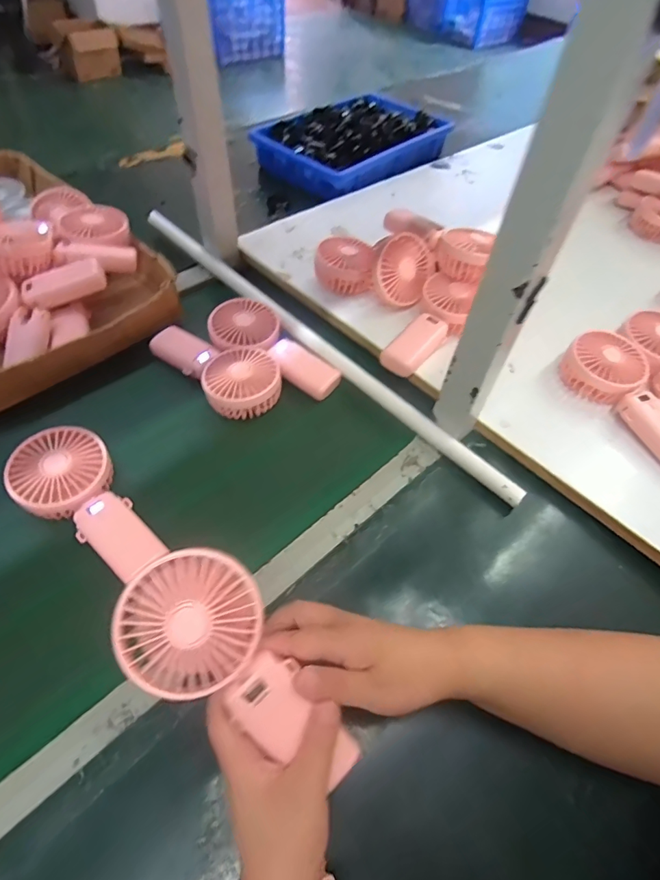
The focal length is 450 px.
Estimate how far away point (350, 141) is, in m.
0.878
